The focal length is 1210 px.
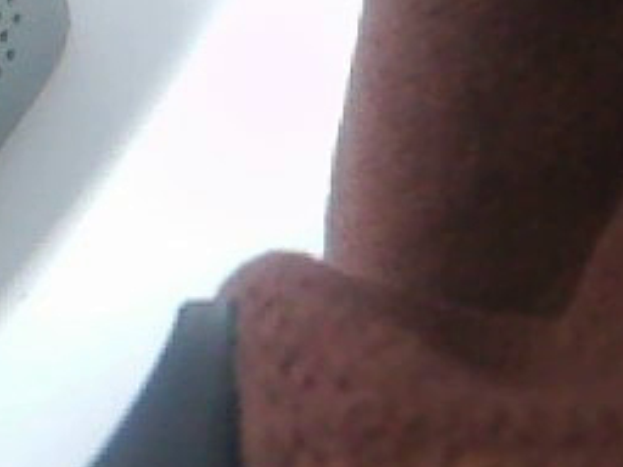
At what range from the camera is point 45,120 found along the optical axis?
478mm

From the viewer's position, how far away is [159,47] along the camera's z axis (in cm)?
49.8

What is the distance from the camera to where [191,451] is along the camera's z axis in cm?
8.9

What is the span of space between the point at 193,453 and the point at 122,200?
367 mm

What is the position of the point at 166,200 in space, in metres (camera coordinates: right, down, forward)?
(-0.053, -0.012, 0.448)

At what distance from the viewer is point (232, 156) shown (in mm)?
458

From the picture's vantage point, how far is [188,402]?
0.10 m

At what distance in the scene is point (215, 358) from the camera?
0.10 m

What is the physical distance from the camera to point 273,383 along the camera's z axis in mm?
99

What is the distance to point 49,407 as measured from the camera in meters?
0.40

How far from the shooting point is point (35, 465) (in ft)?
1.27

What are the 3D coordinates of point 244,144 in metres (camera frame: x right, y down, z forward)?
(-0.025, -0.033, 0.461)

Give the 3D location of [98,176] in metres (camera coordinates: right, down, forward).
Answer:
(-0.080, -0.021, 0.458)
